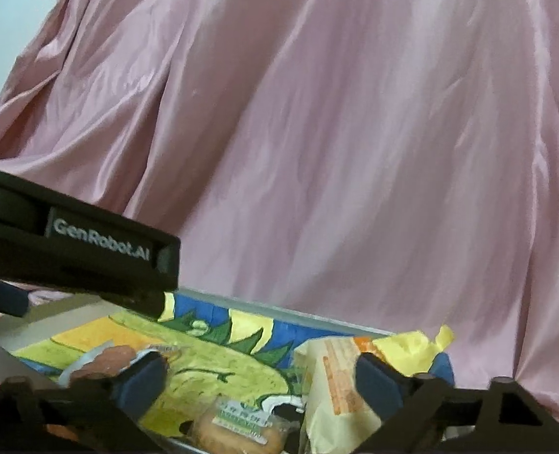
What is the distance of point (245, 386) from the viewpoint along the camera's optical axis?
10.52 inches

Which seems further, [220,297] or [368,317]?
[368,317]

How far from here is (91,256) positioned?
91 millimetres

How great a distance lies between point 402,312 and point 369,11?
42.3cm

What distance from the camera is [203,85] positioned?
447 mm

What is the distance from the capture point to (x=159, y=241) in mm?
111

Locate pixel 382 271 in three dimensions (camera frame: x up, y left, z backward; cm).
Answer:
(-5.6, -13.5, -45.9)

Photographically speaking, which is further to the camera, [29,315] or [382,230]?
[382,230]

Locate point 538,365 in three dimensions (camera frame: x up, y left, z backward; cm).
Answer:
(-18.4, -38.0, -39.8)

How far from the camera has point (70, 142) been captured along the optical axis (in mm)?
392

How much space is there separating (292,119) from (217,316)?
29.8 centimetres

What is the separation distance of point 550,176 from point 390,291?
316 millimetres

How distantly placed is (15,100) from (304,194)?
47.2 cm

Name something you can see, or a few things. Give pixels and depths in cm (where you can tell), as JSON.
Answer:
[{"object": "orange-and-white snack pack", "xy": [329, 380], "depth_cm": 18.7}, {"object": "crumpled yellow wrapper", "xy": [412, 347], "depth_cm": 33.7}, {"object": "box", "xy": [5, 347]}, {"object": "sausage pack", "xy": [108, 358]}, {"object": "clear wrapper", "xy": [239, 429]}]

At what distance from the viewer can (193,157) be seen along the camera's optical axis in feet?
1.685

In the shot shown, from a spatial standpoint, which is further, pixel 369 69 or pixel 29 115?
pixel 29 115

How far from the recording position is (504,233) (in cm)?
44.2

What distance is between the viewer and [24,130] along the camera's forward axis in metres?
0.484
